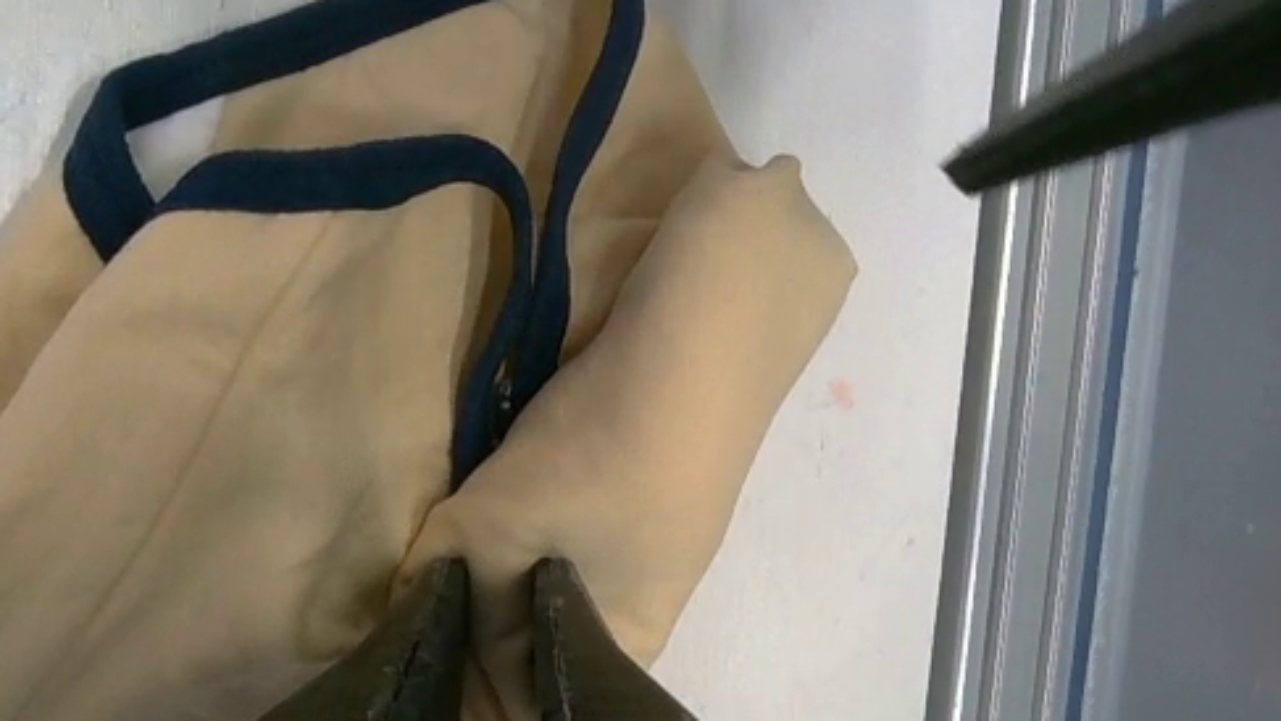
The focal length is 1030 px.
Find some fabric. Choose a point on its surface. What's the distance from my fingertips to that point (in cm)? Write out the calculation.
Where the fingertips would meet: at (502, 575), depth ≈ 14.8 cm
Fabric: at (456, 290), depth ≈ 14.3 cm
Forward = object depth − fingertip depth = 14.3 − 14.8 = -0.5 cm
Right of the fingertips ≈ -0.6 cm
Down from the fingertips ≈ -4.0 cm
Distance = √(forward² + right² + down²) = √((-0.5)² + (-0.6)² + (-4.0)²) = 4.1 cm
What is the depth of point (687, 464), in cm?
14.2
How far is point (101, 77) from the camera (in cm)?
12.0
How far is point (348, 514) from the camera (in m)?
0.130
